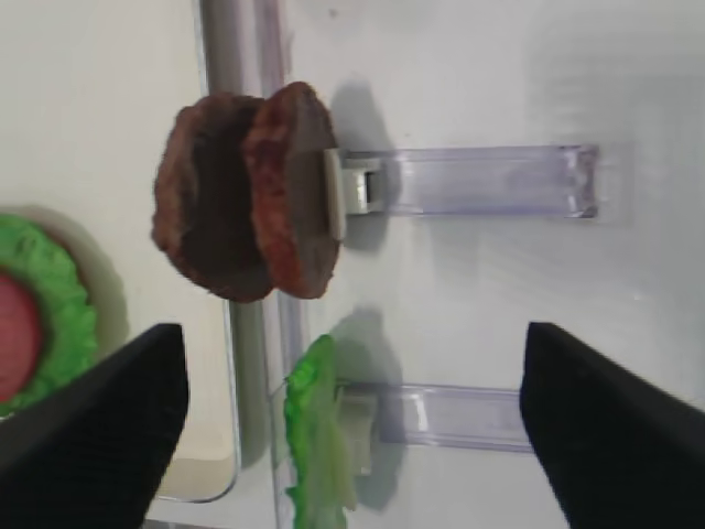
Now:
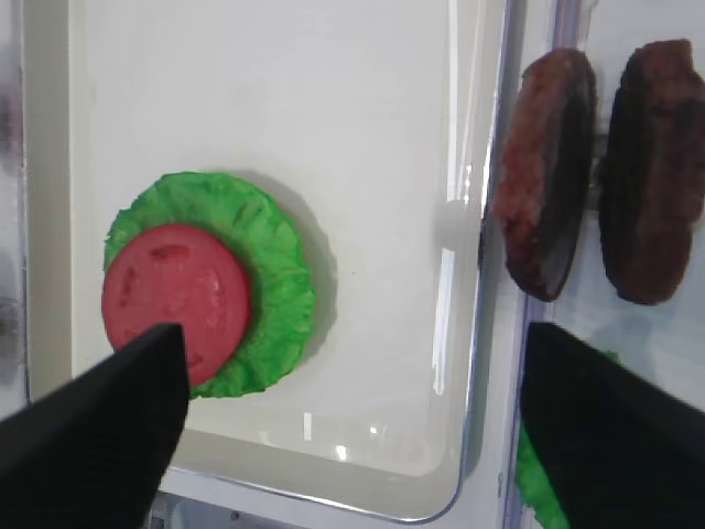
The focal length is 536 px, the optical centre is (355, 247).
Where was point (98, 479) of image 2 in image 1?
on the gripper
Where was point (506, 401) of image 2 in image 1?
[278, 383]
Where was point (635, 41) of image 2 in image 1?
[327, 70]
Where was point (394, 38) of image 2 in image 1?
[136, 79]
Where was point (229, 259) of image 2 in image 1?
[13, 289]
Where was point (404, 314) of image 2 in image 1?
[185, 319]
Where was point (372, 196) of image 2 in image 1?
[142, 219]
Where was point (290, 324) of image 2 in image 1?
[78, 340]
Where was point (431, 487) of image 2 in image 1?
[225, 465]
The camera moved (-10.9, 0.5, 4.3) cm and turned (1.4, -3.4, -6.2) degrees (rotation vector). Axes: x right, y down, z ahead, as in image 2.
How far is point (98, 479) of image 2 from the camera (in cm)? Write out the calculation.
Same point in image 1: it moves with the camera, so can't triangulate
Estimated depth ≈ 8.4 cm
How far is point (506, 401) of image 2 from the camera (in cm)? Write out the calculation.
Same point in image 1: (278, 383)
Lens distortion: small
Without the rotation = (278, 383) rotated by (-1.4, 3.4, 6.2) degrees = (295, 389)
Shift in x = 295 - 506 = -211 px
Pixels from centre = 295 - 355 = -60 px
Depth = (focal length × move right - pixels from centre × move ahead) / shift = (536 × (-10.9) - (-60) × 4.3) / (-211) = (-5842.4 - (-258)) / (-211) = -5584.4 / (-211) = 26.5 cm
